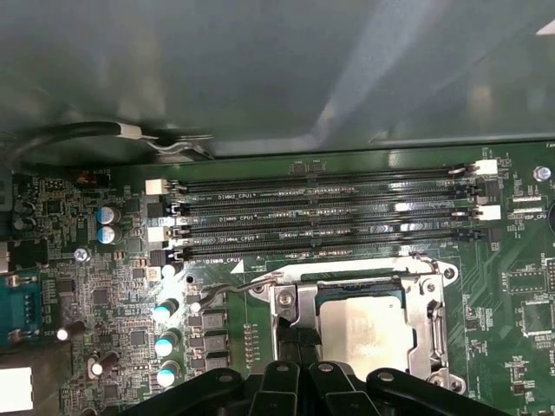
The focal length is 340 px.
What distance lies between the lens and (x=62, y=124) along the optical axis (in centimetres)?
10.8

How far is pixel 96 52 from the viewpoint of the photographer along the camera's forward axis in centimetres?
7.2

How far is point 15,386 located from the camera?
0.436 feet

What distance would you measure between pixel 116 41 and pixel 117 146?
7.4cm

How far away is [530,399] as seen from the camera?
17.1cm

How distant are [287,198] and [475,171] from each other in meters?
0.088

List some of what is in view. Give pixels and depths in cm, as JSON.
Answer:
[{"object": "cpu", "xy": [375, 328], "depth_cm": 16.0}, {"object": "socket", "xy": [291, 304], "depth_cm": 16.1}]

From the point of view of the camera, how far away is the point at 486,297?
0.171m

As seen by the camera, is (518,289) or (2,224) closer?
(2,224)

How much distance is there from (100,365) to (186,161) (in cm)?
10.0

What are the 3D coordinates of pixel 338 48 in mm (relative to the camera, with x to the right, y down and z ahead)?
(13, -36, 75)

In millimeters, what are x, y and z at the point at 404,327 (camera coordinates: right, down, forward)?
(61, 55, 162)

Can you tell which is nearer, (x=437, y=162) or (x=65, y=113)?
(x=65, y=113)

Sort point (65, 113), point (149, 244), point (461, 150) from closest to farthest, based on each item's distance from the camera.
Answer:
point (65, 113) < point (149, 244) < point (461, 150)

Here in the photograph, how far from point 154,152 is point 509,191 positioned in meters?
0.174

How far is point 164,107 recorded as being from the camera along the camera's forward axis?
107 mm

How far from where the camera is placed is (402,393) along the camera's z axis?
10.1 centimetres

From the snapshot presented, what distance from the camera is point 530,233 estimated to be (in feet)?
0.567
